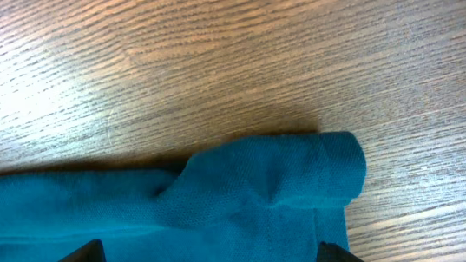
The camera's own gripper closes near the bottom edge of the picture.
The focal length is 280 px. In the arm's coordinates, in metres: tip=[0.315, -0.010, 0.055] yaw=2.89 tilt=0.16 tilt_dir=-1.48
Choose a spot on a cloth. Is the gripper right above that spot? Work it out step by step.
Cloth: pixel (218, 212)
Where the gripper would land: (221, 207)
Gap right in the picture ≈ -0.001 m
Gap up in the picture ≈ -0.002 m
Picture right, in the arm's axes = (cos(yaw), sin(yaw)) = (cos(2.89), sin(2.89)) = (-0.969, 0.249)
Picture up, in the arm's axes = (-sin(yaw), cos(yaw)) = (-0.249, -0.969)
Move = gap right × picture right + gap up × picture up = -0.001 × (-0.969, 0.249) + (-0.002) × (-0.249, -0.969) = (0.001, 0.002) m
Target = tip + move = (0.315, -0.010) + (0.001, 0.002) = (0.316, -0.008) m
Distance to move = √(0.001² + 0.002²) = 0.002 m
Lined up (within 0.02 m)? 0.002 < 0.02, so yes
